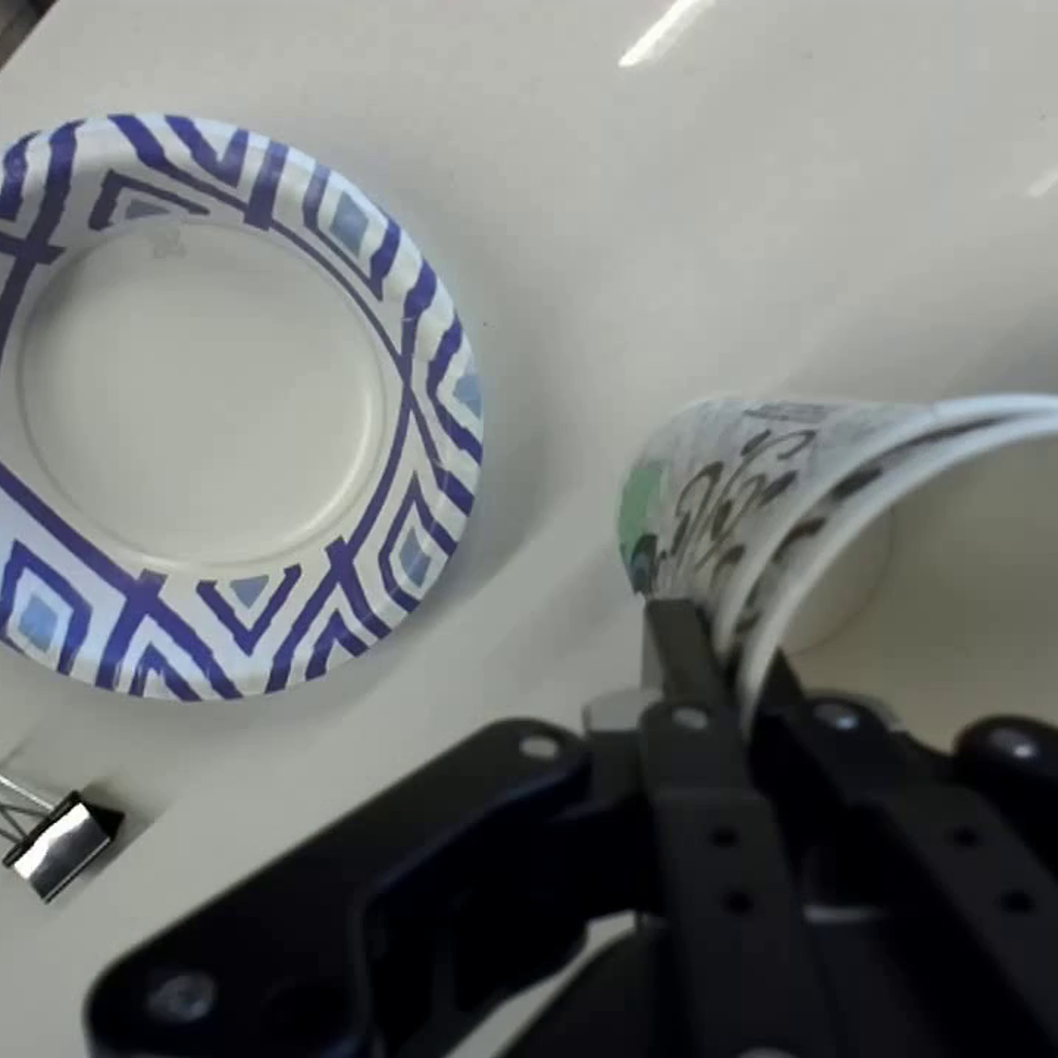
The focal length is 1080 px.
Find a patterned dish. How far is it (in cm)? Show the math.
Position in the image: (171, 387)
Endpoints: (170, 116), (170, 695)
Size in the image = 695 - 116 = 579 px
Physical size ≈ 14.7 cm
Depth = focal length * physical size / size in the image = 1080 * 14.7 / 579 = 27.4 cm
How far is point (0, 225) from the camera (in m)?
0.250
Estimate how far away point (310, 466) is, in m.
0.307
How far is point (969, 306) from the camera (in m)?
0.312
